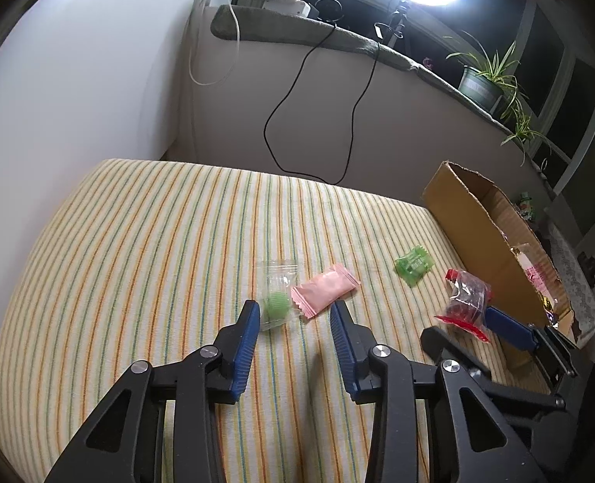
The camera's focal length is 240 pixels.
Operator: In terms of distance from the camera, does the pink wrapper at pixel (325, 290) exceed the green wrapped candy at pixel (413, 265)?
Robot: Nope
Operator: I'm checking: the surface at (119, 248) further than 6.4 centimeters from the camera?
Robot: Yep
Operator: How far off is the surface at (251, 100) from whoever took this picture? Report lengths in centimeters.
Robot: 41.4
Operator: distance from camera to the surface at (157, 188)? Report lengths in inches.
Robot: 6.5
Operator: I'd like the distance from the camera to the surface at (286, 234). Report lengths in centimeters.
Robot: 17.0
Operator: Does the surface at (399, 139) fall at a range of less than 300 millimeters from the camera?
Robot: Nope
